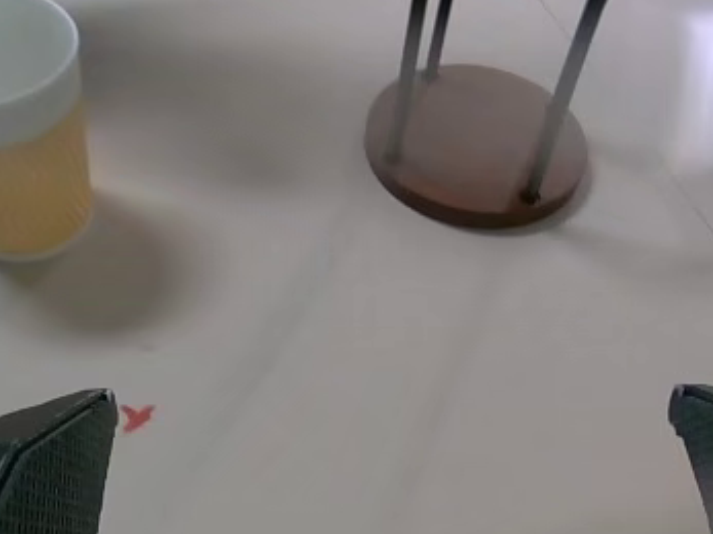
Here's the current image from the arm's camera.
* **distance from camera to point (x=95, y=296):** 31.3 cm
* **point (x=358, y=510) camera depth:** 26.6 cm
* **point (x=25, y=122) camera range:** 27.8 cm
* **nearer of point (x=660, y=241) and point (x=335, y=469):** point (x=335, y=469)
